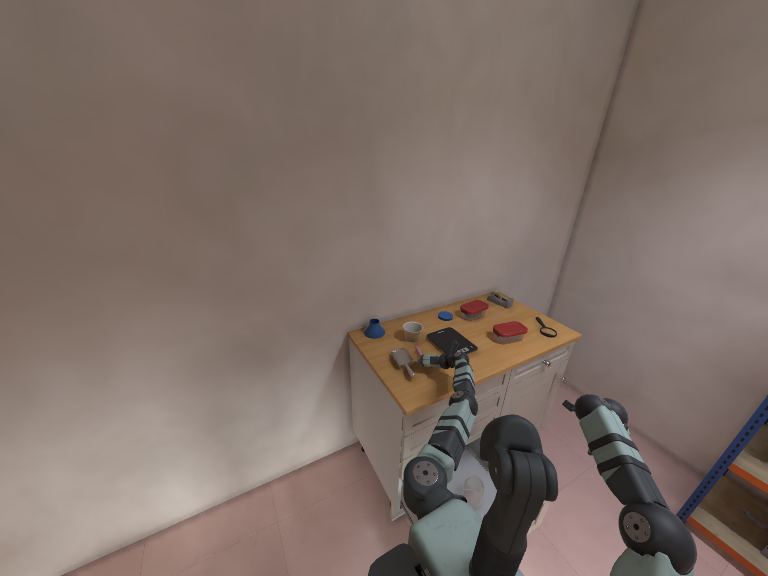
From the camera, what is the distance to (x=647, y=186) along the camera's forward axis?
1809 millimetres

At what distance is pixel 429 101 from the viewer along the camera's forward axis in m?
1.335

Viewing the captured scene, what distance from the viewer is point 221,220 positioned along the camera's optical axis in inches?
44.60

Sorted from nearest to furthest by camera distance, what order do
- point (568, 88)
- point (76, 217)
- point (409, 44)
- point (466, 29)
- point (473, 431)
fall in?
point (76, 217)
point (409, 44)
point (466, 29)
point (473, 431)
point (568, 88)

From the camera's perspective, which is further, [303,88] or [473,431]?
[473,431]

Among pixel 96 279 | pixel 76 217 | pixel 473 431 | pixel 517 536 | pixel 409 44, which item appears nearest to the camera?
pixel 517 536

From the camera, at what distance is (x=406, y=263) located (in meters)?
1.631

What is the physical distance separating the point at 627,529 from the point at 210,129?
143.1cm

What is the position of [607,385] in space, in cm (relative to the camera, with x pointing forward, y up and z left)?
(224.3, -72.4, -165.9)

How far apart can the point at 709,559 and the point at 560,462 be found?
683 millimetres

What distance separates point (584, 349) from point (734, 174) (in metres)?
1.352

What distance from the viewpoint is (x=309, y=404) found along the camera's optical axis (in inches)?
66.83

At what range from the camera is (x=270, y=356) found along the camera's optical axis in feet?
4.787

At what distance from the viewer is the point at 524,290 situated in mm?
2265

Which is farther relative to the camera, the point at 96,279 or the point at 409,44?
the point at 409,44

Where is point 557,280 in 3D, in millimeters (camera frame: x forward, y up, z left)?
(2429, 60, -1394)

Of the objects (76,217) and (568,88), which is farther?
(568,88)

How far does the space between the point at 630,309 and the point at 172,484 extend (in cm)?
285.1

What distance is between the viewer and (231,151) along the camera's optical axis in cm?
106.3

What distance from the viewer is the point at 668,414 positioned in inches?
76.41

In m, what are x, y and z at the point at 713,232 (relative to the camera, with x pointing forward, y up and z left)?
(1.603, 0.294, -1.747)

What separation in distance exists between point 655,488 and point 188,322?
1.450 metres

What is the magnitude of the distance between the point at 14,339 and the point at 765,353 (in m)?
3.178
